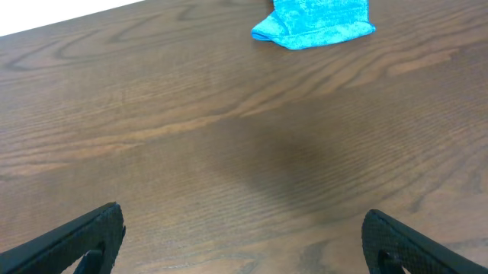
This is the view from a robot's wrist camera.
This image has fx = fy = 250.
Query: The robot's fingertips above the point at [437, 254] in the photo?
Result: Yep.
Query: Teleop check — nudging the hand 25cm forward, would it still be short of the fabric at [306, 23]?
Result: Yep
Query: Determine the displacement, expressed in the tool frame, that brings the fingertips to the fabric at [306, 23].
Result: Shift 10.2cm right, 7.1cm up and 36.8cm forward.
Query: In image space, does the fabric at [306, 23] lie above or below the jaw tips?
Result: In the shot, the fabric at [306, 23] is above the jaw tips.
